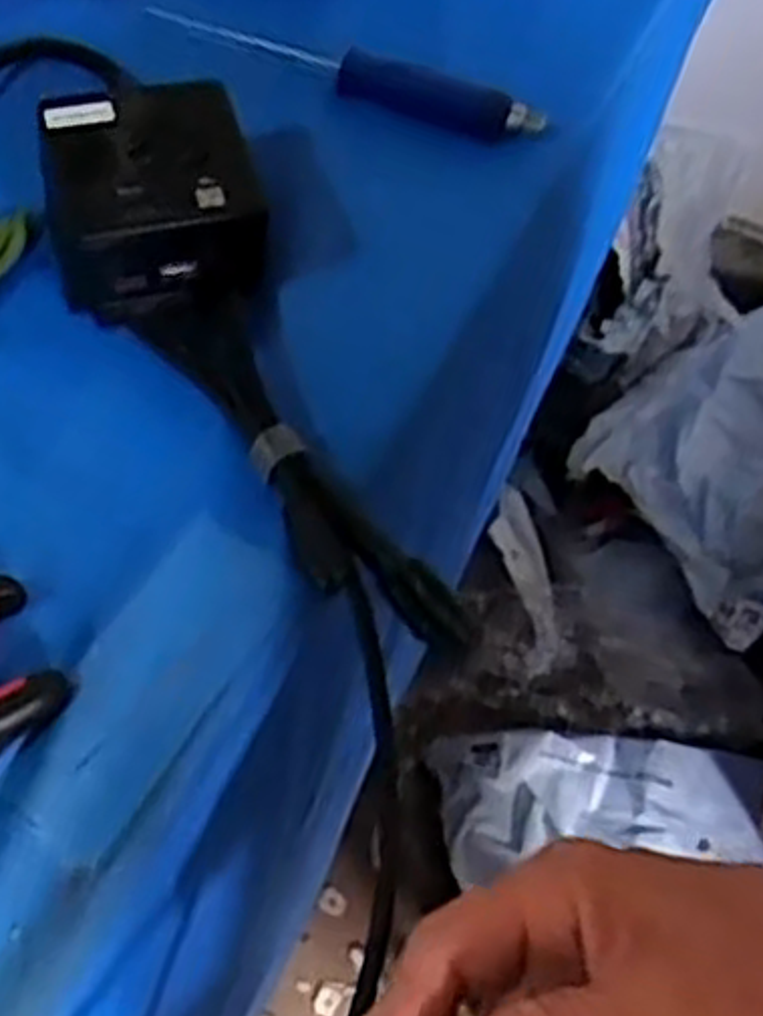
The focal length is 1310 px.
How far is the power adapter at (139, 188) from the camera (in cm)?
49.4
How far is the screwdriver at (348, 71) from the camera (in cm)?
57.0
